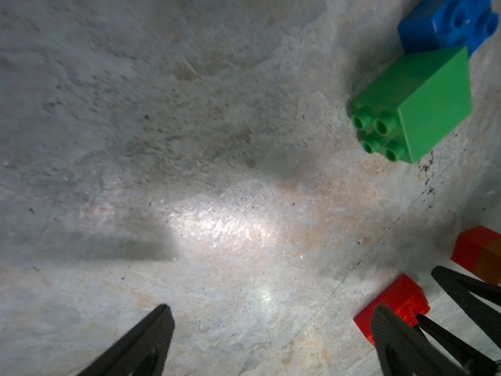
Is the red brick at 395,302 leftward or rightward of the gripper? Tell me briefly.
The red brick at 395,302 lies to the gripper's right.
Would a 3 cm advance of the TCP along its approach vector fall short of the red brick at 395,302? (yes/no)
yes
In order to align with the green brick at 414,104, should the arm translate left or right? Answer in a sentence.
With the gripper as reference, the green brick at 414,104 sits to the right.
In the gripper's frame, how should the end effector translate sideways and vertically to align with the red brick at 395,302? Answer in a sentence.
It's 11.1 cm right and 8.2 cm down in the gripper's frame.
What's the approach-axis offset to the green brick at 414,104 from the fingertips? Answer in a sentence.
Along where the gripper points, the separation between its tips and the green brick at 414,104 is 3.5 cm.
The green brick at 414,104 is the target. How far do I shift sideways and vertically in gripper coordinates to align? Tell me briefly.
Go 6.2 cm right and 7.8 cm up.
